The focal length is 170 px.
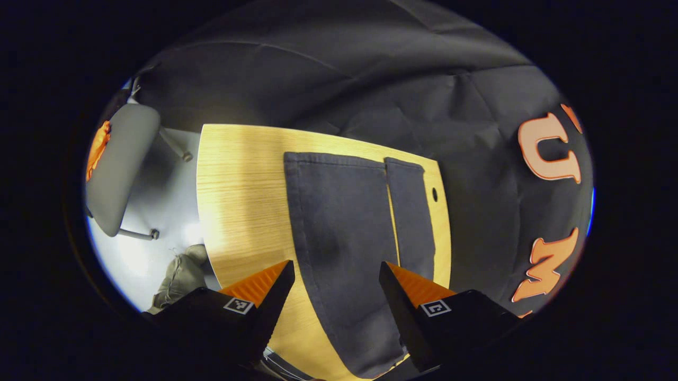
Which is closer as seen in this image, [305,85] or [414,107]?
[305,85]

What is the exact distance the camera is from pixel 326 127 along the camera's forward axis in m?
0.843

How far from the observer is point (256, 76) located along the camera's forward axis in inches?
15.09

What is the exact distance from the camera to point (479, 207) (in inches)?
21.15

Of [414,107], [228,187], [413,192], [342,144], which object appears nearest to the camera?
[228,187]

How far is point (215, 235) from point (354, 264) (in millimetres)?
205

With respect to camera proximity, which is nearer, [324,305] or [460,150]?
[324,305]

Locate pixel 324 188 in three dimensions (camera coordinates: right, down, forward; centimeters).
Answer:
(-2.0, -0.9, 24.8)

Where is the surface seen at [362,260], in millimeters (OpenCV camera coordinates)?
(40, 128, 261)

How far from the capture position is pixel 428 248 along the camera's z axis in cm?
41.7

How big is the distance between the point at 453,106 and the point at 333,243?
787 mm

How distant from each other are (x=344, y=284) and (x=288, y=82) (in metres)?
0.676

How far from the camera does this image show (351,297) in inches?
8.97

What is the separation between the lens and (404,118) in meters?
0.697

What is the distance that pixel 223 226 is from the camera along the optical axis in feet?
0.499

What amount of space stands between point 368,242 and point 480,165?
2.094ft

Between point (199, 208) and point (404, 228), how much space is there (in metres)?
0.379

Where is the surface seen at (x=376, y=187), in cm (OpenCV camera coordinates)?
(7.3, -1.4, 32.2)

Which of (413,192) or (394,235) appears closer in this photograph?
(394,235)

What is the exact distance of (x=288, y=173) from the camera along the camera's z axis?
0.709 feet

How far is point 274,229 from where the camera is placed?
0.190 meters

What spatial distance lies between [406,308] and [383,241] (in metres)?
0.237

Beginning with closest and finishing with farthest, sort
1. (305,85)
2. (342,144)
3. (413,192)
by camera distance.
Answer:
(342,144) < (413,192) < (305,85)
